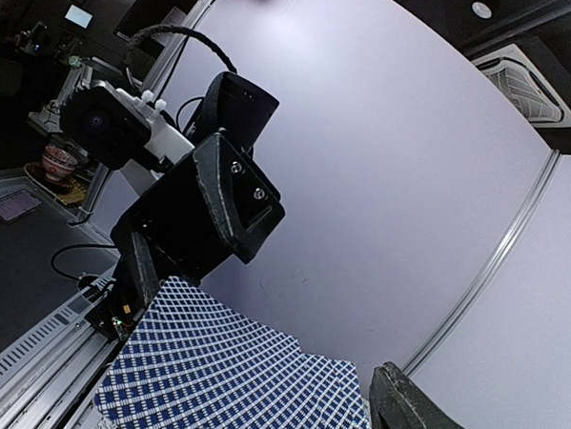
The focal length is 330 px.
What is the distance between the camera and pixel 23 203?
62.3cm

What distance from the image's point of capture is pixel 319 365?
113mm

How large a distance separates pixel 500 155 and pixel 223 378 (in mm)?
930

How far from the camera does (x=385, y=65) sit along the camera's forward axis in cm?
71.2

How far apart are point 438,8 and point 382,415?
3018mm

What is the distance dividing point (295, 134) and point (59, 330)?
63.9 centimetres

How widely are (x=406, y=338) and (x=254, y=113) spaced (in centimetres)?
83.0

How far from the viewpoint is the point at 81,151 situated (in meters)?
1.091

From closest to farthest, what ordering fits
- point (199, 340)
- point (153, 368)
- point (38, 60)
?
point (153, 368)
point (199, 340)
point (38, 60)

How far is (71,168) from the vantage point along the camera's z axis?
2.692 feet

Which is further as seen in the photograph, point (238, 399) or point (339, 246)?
point (339, 246)

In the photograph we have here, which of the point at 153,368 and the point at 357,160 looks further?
the point at 357,160

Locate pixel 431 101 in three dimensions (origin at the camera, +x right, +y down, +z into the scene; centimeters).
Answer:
(36.6, -28.3, 72.7)

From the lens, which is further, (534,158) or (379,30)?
(534,158)

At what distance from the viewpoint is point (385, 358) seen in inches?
34.11

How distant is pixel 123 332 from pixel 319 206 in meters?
0.517

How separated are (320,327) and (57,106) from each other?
1.303m

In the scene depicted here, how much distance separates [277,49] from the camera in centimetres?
70.5

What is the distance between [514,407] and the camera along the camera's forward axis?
48.8 cm

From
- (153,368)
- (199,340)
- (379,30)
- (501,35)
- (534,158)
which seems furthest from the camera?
(501,35)

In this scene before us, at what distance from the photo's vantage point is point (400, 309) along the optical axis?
83.4 centimetres

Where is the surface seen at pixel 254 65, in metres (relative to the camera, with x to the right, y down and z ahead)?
(-0.074, -0.353, 0.713)

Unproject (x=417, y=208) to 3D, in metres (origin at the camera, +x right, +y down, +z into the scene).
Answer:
(0.334, -0.016, 0.780)
